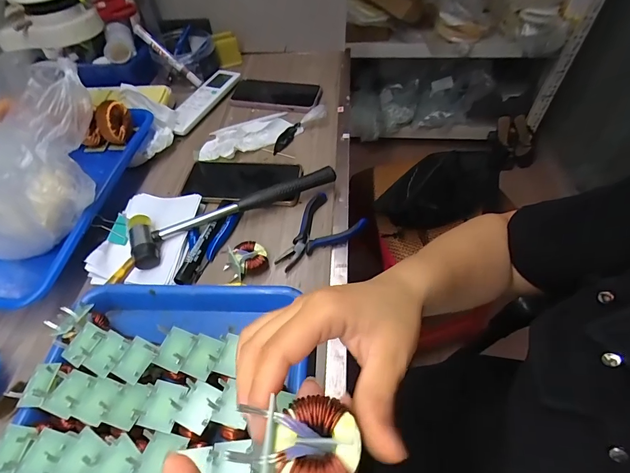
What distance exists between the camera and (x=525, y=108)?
4.654 feet

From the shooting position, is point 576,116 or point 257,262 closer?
point 257,262

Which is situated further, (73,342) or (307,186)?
(307,186)

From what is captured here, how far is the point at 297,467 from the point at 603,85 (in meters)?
1.71

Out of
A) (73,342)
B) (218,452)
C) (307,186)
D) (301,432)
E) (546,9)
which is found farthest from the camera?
(546,9)

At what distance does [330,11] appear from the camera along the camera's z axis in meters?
0.80

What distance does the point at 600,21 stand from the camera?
1.15 m

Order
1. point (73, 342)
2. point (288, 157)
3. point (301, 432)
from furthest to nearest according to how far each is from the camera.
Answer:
point (288, 157) > point (73, 342) > point (301, 432)

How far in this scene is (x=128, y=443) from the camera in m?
0.27

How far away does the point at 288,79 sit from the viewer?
2.594ft

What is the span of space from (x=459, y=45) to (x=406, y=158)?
482 millimetres

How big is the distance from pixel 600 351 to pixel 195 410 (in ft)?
0.94

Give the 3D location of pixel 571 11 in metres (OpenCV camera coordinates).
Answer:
(0.846, -0.743, 1.141)

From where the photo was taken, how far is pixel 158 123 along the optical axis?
1.768 ft

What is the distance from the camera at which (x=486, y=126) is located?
1486 millimetres

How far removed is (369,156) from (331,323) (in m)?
1.42

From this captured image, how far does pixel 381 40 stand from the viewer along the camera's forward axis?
1.24 metres

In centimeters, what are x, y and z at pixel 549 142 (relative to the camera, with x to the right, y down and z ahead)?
(100.6, -40.2, 147.9)

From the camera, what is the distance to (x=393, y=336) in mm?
189

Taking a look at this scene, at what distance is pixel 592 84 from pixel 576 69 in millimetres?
88

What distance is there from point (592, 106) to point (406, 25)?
818 mm

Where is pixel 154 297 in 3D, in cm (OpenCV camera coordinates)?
(-17.2, 6.5, 37.0)

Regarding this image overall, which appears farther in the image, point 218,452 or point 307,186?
point 307,186
